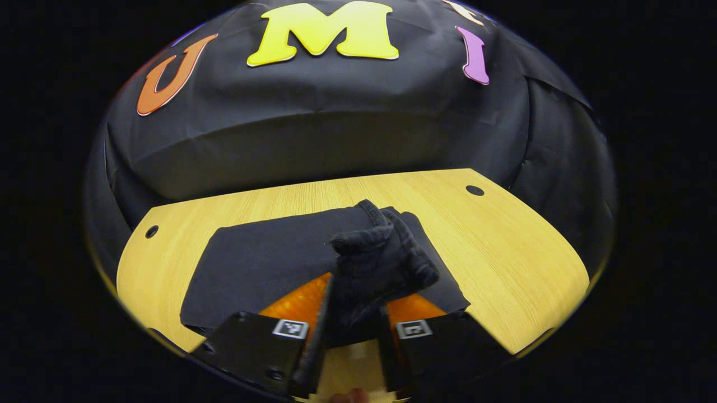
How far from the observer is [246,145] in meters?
0.325

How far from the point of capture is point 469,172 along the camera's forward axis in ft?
1.635

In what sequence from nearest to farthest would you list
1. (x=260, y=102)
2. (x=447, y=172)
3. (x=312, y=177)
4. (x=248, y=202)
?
1. (x=260, y=102)
2. (x=248, y=202)
3. (x=312, y=177)
4. (x=447, y=172)

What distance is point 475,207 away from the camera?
0.322 metres

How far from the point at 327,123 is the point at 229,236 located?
316mm

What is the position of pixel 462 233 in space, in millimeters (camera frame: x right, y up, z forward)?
(178, -52, 260)

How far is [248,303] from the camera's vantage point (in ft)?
0.451

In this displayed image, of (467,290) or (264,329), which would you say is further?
(467,290)

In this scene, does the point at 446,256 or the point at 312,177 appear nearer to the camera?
the point at 446,256

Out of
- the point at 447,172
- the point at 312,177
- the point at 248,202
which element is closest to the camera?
the point at 248,202

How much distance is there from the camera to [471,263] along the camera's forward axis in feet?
0.670

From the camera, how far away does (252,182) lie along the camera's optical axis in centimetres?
38.6

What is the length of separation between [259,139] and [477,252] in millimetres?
480

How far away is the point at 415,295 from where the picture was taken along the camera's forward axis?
0.340 ft

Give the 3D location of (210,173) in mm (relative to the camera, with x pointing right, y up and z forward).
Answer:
(-368, 93, 330)

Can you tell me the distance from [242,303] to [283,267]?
0.072 m

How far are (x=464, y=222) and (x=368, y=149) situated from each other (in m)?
0.285

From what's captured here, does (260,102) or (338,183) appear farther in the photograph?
(338,183)

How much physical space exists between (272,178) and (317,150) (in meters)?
0.135

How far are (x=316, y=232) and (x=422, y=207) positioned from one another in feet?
0.664

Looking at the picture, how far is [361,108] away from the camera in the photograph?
339mm

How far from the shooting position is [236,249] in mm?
206

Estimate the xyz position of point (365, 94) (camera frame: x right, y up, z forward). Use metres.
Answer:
(0.018, 0.275, 0.318)
